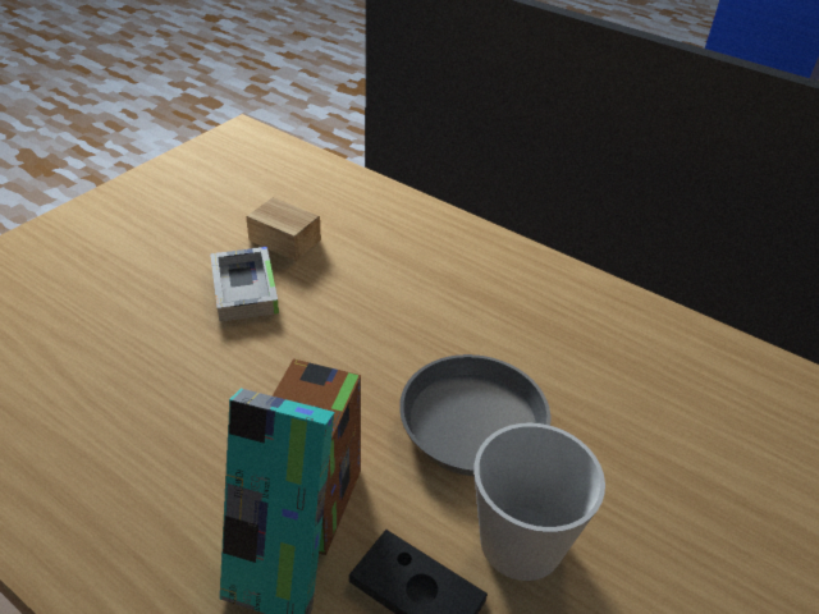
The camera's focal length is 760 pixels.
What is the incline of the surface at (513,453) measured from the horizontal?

81°.

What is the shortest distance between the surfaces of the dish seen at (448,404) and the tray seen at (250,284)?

15 cm.

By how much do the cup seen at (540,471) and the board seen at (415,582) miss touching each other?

2 cm.

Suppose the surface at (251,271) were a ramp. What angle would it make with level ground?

0°.

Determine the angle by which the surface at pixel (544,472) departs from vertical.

9°.

